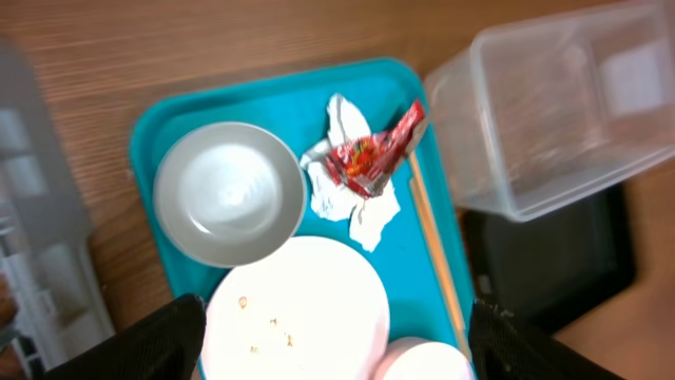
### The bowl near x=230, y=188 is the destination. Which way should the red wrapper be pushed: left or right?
Left

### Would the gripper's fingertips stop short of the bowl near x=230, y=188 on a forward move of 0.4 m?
No

